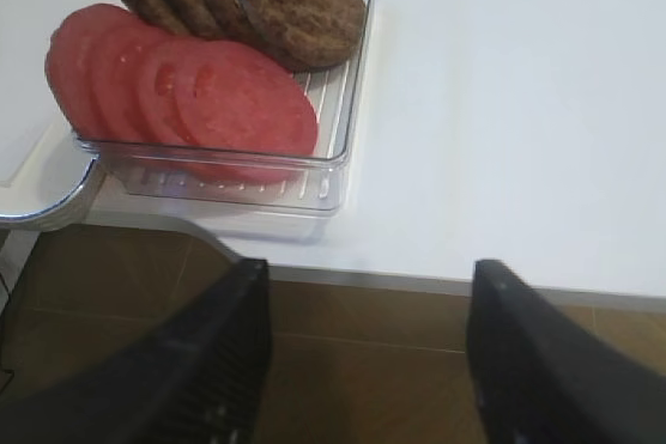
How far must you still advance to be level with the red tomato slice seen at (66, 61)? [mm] 174 millimetres.
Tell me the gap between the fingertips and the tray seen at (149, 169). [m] 0.211 metres.
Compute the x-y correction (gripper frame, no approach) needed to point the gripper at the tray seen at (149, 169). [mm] Left by 112 millimetres and down by 36 millimetres.
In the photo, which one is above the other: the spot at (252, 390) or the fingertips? The fingertips.
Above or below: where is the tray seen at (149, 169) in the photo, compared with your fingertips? Above.
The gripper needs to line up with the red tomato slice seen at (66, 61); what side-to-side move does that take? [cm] Left by 14.2 centimetres.
